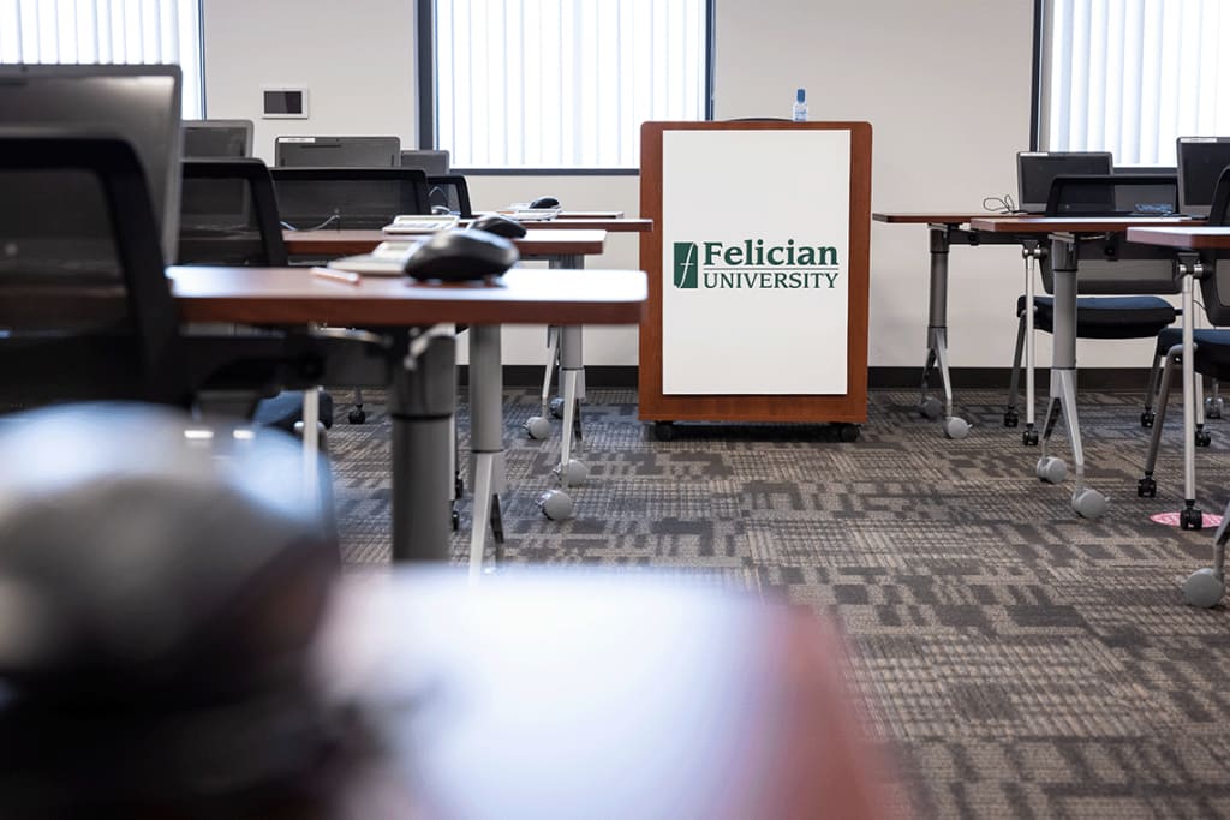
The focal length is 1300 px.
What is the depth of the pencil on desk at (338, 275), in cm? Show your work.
Opposite edges: (309, 270), (361, 280)
Physical span ~ 5.5 cm
Span in pixels = sqrt((361 - 309)**2 + (280 - 270)**2) = 53 px
Distance = focal length * physical span / span in pixels = 1300 * 5.5 / 53 = 134.9 cm
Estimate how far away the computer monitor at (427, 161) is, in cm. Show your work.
Opposite edges: (400, 162), (450, 162)
Physical span ~ 20.3 cm
Span in pixels = 450 - 400 = 50 px
Distance = focal length * physical span / span in pixels = 1300 * 20.3 / 50 = 527.8 cm
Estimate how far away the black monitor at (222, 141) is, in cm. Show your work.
Opposite edges: (183, 139), (253, 139)
Physical span ~ 21.2 cm
Span in pixels = 253 - 183 = 70 px
Distance = focal length * physical span / span in pixels = 1300 * 21.2 / 70 = 393.7 cm
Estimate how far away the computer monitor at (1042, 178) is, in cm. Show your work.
Opposite edges: (1016, 171), (1112, 171)
Physical span ~ 39.0 cm
Span in pixels = 1112 - 1016 = 96 px
Distance = focal length * physical span / span in pixels = 1300 * 39.0 / 96 = 528.1 cm
